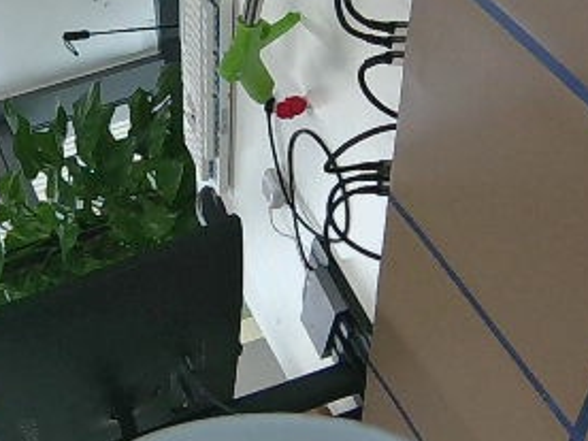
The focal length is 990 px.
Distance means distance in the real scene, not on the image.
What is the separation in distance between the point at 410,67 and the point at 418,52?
0.072 feet

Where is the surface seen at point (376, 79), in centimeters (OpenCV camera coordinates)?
(7.0, -12.0, 85.2)

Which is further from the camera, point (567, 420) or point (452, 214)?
point (452, 214)

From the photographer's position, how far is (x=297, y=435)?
151 mm

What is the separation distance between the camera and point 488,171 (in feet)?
2.194

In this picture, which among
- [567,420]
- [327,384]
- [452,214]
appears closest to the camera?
[567,420]

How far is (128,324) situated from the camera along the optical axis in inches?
41.63

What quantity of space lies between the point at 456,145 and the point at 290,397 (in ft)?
1.870

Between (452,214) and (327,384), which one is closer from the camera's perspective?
(452,214)

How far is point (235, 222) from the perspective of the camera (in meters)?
1.024

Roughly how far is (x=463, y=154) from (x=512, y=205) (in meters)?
0.055

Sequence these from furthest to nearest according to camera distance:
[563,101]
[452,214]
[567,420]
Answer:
1. [452,214]
2. [567,420]
3. [563,101]

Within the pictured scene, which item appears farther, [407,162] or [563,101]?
[407,162]

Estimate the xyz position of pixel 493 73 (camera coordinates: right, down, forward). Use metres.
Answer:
(0.122, -0.091, 0.622)

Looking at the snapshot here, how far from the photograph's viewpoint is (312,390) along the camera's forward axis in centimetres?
119.2

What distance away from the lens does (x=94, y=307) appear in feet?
3.308

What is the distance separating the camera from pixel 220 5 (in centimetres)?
123.3

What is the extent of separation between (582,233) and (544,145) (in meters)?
0.054

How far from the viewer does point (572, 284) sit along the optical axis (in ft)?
2.057

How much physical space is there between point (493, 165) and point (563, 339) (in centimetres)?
11.8

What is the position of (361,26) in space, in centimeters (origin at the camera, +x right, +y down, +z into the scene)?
(5.8, -16.9, 86.4)

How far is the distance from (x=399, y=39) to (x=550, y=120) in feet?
0.779

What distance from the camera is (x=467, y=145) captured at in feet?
2.229
